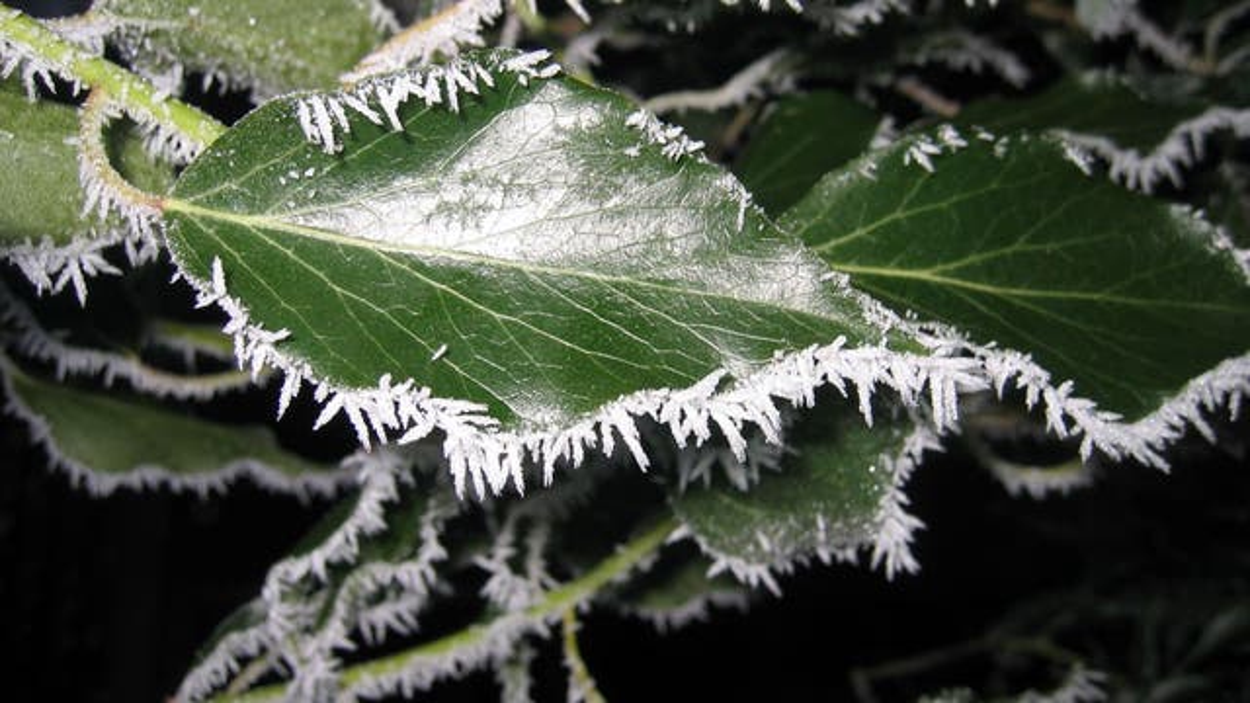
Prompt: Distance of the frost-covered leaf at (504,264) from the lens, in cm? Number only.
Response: 12.8

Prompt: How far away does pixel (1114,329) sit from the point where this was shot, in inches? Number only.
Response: 6.1

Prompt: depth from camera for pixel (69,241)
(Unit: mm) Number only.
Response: 150

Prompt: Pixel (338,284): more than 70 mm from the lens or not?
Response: yes

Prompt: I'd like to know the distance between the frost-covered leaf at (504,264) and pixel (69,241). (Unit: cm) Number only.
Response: 5.2

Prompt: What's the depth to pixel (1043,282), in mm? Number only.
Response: 158

